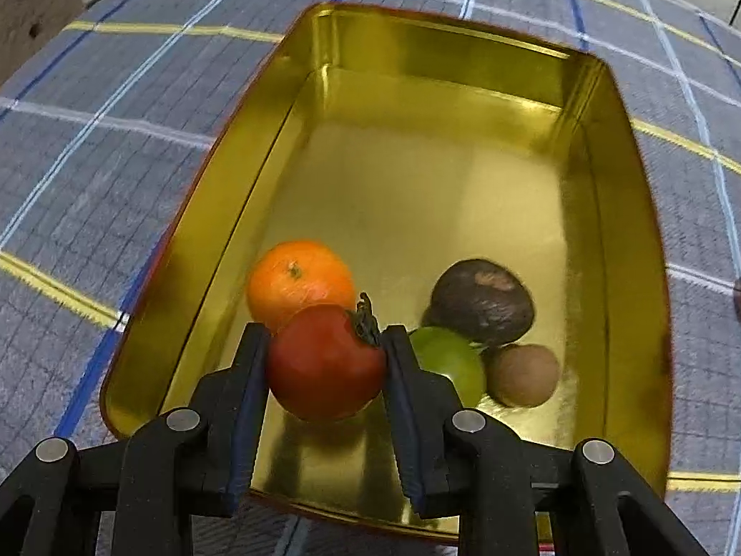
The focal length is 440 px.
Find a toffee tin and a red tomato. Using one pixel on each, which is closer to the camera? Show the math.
Toffee tin: pixel (464, 182), depth ≈ 21.1 cm
Red tomato: pixel (325, 362), depth ≈ 9.8 cm
Comparison: 9.8 < 21.1
Closer to the camera: red tomato
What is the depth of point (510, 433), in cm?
7.0
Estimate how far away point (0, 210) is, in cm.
21.7
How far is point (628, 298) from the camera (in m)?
0.15
